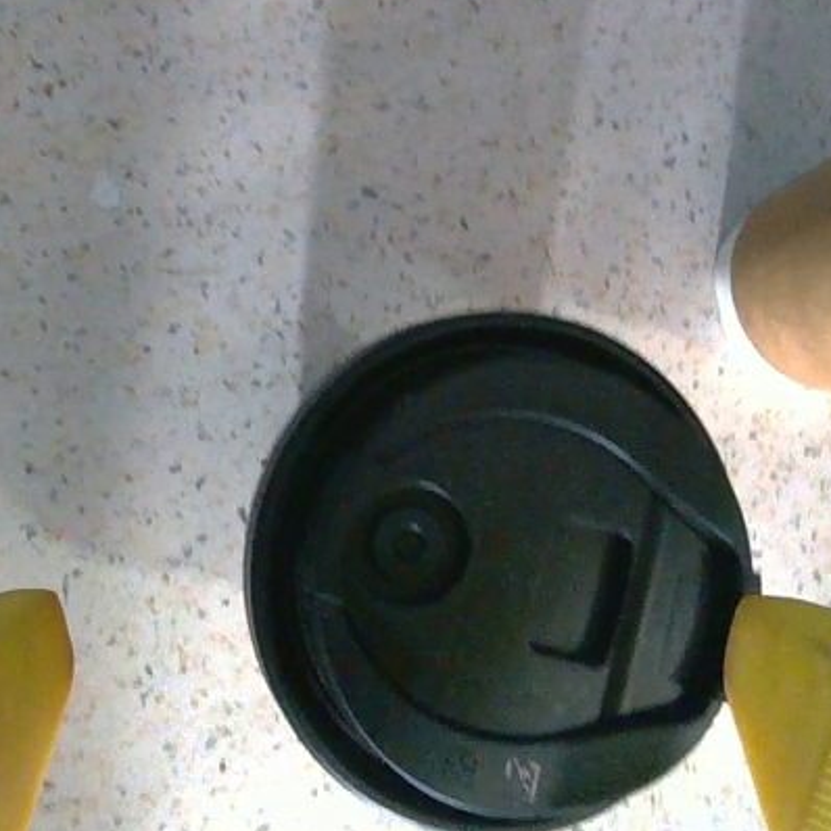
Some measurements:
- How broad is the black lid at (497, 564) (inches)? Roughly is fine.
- 3 inches
